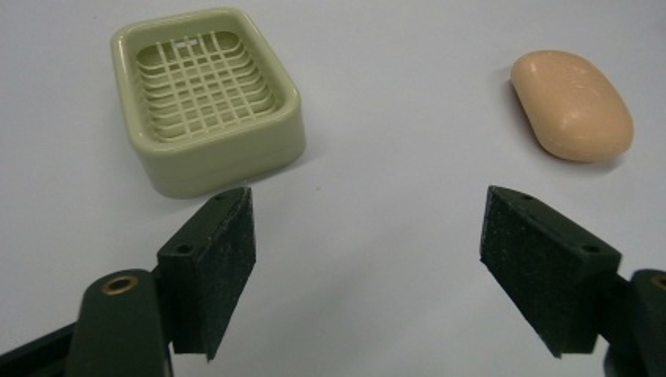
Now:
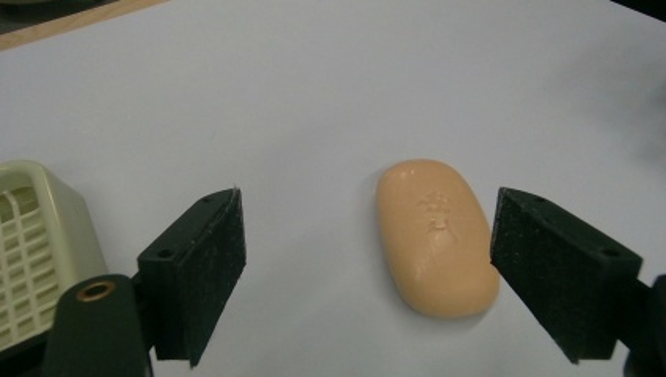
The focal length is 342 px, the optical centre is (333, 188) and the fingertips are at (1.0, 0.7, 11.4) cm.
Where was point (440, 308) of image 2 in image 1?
[579, 151]
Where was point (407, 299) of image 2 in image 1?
[547, 147]
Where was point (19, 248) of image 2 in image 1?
[230, 78]
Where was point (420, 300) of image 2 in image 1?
[560, 147]
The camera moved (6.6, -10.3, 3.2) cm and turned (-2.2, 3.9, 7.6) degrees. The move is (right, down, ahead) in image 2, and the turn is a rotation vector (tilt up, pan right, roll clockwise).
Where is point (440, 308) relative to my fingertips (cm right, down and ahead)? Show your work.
Same point in image 1: (579, 151)
Lens distortion: small
With the camera's turn undone = (579, 151) rotated by (2.2, -3.9, -7.6) degrees = (539, 110)
Shift in y = 110 − 308 = -198 px
Pixels from centre = 110 − 188 = -78 px
Depth = (focal length × move down − pixels from centre × move ahead) ÷ shift = (342 × (-10.3) − (-78) × 3.2) ÷ (-198) = (-3522.6 − (-249.6)) ÷ (-198) = -3273 ÷ (-198) = 16.5 cm
Right of the camera = (x − centre x) × depth ÷ focal length = (440 − 333) × 16.5 ÷ 342 = 5.2 cm
Down from the camera = (y − centre y) × depth ÷ focal length = (308 − 188) × 16.5 ÷ 342 = 5.8 cm
From the fingertips = (right, down, depth) − fingertips = (5.2, 5.8, 16.5) − (1.0, 0.7, 11.4) = (4.2, 5.1, 5.1) cm
Between the fingers? no
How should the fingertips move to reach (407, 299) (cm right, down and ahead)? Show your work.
Same point in image 1: (547, 147)
Lens distortion: small
With the camera's turn undone = (547, 147) rotated by (2.2, -3.9, -7.6) degrees = (509, 110)
Shift in y = 110 − 299 = -189 px
Pixels from centre = 110 − 188 = -78 px
Depth = (focal length × move down − pixels from centre × move ahead) ÷ shift = (342 × (-10.3) − (-78) × 3.2) ÷ (-189) = (-3522.6 − (-249.6)) ÷ (-189) = -3273 ÷ (-189) = 17.3 cm
Right of the camera = (x − centre x) × depth ÷ focal length = (407 − 333) × 17.3 ÷ 342 = 3.7 cm
Down from the camera = (y − centre y) × depth ÷ focal length = (299 − 188) × 17.3 ÷ 342 = 5.6 cm
From the fingertips = (right, down, depth) − fingertips = (3.7, 5.6, 17.3) − (1.0, 0.7, 11.4) = (2.7, 4.9, 5.9) cm
Between the fingers? no
